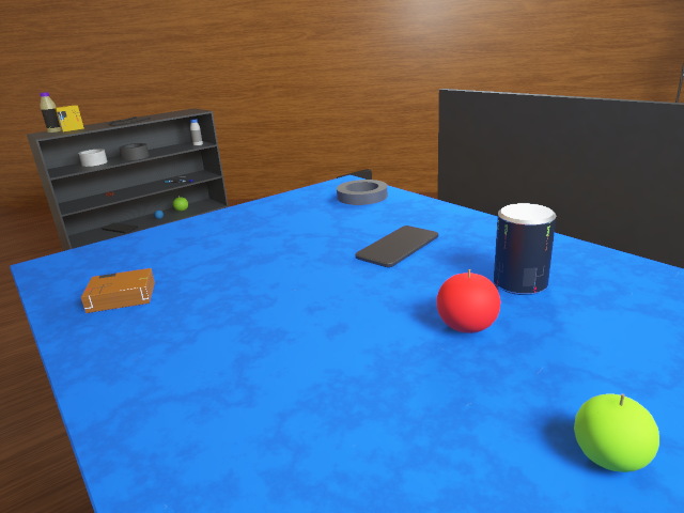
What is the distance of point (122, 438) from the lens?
49.0 cm

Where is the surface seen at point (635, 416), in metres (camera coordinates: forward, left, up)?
(0.397, -0.232, -0.126)

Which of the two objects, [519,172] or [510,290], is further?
[519,172]

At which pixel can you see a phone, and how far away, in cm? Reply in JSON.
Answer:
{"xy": [397, 246], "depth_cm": 85.2}

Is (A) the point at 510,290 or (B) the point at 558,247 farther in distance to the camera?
(B) the point at 558,247

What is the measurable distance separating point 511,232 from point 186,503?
0.489 m

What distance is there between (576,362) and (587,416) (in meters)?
0.149

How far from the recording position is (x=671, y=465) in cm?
42.0

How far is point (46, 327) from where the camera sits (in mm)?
697

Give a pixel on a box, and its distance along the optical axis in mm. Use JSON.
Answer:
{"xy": [118, 290], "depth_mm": 726}

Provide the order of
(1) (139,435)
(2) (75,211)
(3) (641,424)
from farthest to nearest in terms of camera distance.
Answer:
(2) (75,211) > (1) (139,435) > (3) (641,424)

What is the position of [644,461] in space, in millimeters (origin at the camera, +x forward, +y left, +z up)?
(393, -237, -160)

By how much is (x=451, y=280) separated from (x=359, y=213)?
0.462 m

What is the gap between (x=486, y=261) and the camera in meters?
0.796

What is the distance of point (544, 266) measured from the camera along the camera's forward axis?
0.674m

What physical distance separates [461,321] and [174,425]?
1.086 feet

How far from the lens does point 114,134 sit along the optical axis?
2114 millimetres

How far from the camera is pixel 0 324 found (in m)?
2.054

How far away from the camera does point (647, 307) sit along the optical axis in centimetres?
64.3

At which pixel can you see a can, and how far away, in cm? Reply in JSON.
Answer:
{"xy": [524, 248], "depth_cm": 66.0}
